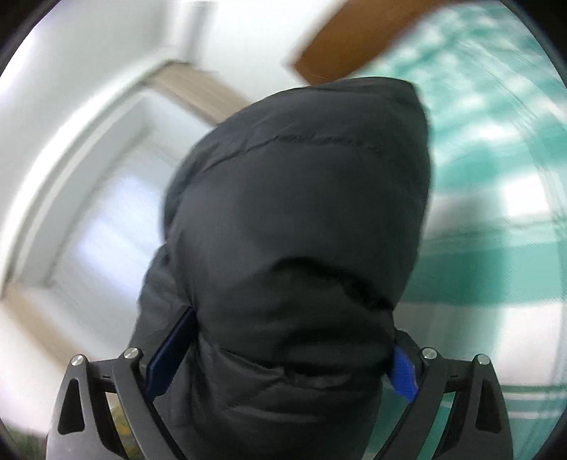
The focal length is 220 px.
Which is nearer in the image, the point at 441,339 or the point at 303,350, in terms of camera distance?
the point at 303,350

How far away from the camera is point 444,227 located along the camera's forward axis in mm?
227

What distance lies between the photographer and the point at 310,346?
0.075m

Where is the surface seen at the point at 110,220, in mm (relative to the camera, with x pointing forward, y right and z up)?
(1918, -1893, 265)

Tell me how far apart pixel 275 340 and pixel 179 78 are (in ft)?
8.613

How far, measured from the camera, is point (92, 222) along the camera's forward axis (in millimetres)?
1805

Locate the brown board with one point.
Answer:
[340,46]

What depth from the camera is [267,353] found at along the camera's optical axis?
7.5 centimetres

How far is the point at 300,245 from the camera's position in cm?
7.4

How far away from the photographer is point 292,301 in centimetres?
7.2

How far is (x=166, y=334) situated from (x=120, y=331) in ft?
8.214

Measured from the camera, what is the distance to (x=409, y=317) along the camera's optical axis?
20.2 centimetres

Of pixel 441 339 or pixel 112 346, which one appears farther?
pixel 112 346

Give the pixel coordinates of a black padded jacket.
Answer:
(301,219)

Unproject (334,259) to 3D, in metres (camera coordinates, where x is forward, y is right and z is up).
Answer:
(0.075, 0.020, -0.005)

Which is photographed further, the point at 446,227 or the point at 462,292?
the point at 446,227

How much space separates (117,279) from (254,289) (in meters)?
2.502

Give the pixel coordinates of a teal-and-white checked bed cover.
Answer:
(496, 219)

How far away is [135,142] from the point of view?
7.036 ft

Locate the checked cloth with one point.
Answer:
(496,177)

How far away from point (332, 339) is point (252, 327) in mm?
30
